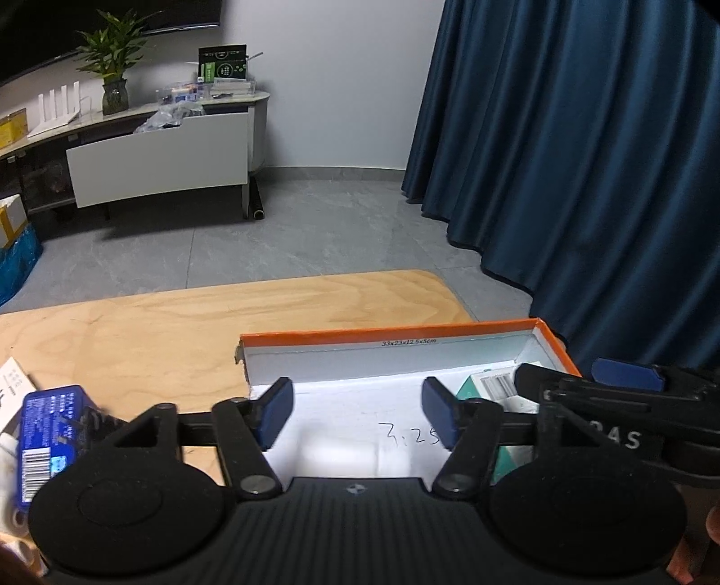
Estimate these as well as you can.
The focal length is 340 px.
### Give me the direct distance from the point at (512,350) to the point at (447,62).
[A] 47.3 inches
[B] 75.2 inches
A

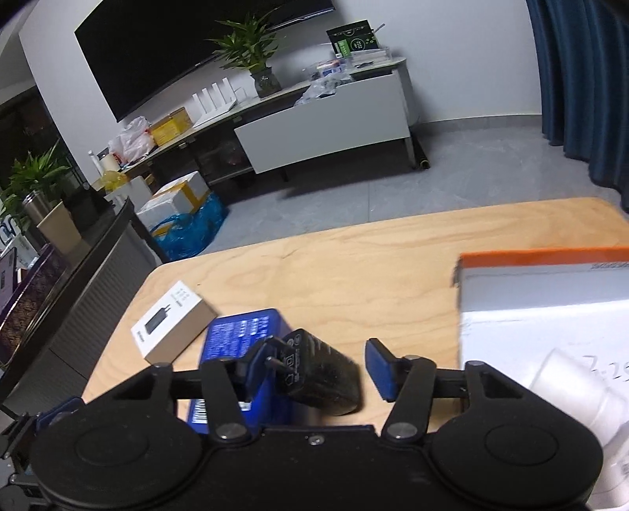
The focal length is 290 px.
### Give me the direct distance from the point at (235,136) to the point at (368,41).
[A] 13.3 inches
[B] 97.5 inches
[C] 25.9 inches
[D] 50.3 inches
C

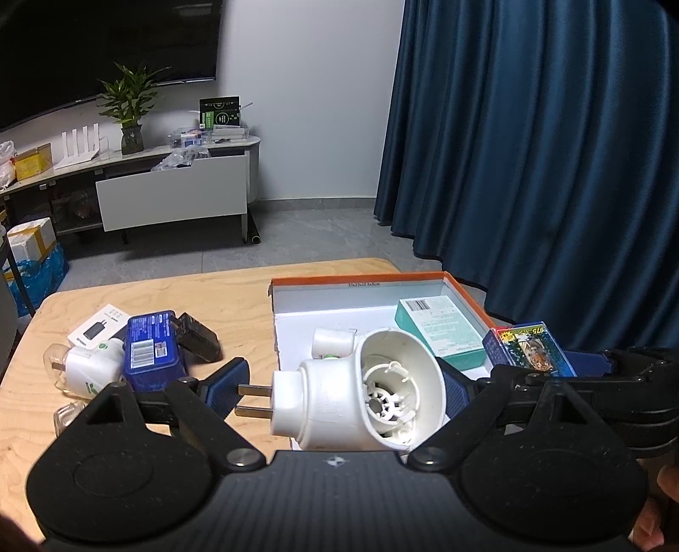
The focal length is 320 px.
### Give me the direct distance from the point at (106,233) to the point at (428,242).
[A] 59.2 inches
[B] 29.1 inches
A

